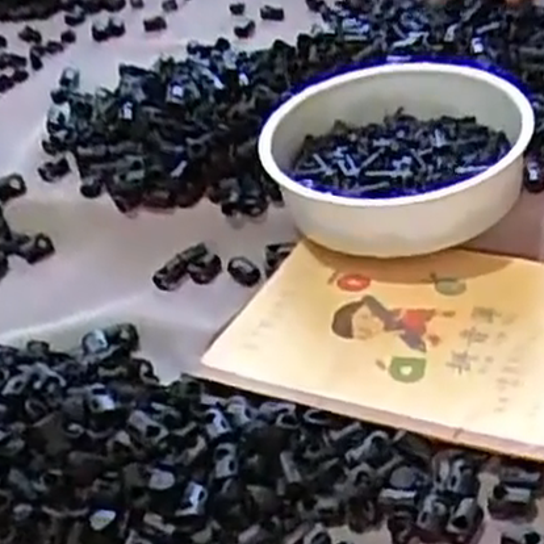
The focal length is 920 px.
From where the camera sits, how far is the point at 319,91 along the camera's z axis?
0.62m

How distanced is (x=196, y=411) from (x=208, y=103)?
0.26 meters

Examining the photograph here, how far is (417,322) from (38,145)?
0.34 metres

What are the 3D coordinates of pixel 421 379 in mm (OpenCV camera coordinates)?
(76, 54, 463)

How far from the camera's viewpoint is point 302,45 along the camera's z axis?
0.68 meters

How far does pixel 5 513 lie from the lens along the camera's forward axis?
0.43m

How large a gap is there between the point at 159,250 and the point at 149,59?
248 millimetres

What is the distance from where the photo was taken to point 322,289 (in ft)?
1.76

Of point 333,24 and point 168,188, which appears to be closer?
point 168,188

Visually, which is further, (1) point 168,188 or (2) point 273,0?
(2) point 273,0

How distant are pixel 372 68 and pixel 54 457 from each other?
0.33 m

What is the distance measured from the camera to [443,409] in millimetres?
440

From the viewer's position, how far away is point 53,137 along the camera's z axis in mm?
709

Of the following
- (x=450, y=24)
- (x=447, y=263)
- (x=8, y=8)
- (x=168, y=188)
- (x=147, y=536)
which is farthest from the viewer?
(x=8, y=8)

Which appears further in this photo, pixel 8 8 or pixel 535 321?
pixel 8 8

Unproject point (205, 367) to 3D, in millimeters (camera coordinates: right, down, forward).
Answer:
(-33, 51, 497)

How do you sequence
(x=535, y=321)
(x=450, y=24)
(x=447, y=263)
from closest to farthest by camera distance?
1. (x=535, y=321)
2. (x=447, y=263)
3. (x=450, y=24)

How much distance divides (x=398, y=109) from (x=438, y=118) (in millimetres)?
28

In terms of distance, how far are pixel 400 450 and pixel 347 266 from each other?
5.81 inches

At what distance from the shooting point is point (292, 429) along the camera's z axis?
17.18 inches

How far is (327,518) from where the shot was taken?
0.41m

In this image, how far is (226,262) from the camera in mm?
586

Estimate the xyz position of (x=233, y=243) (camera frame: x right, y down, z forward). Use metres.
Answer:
(-0.022, -0.017, 0.593)
